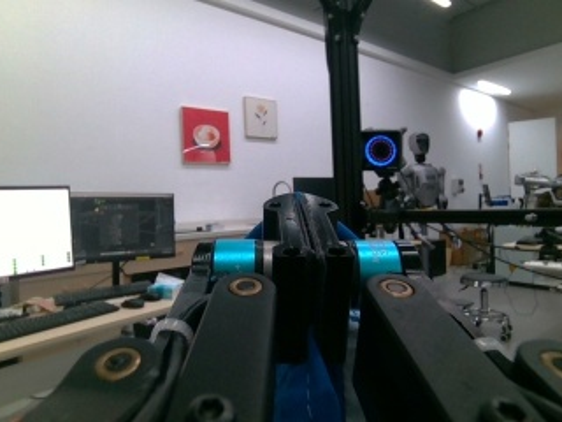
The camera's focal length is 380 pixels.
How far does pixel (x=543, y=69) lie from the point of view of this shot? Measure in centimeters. around 578.7 centimeters
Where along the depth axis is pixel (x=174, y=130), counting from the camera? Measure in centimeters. around 324.2 centimeters
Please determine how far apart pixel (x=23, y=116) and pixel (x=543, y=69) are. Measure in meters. around 6.666 meters
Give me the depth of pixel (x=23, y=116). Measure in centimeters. around 252.9 centimeters
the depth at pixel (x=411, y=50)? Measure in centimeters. around 535.6 centimeters
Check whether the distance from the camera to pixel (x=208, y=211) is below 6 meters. yes
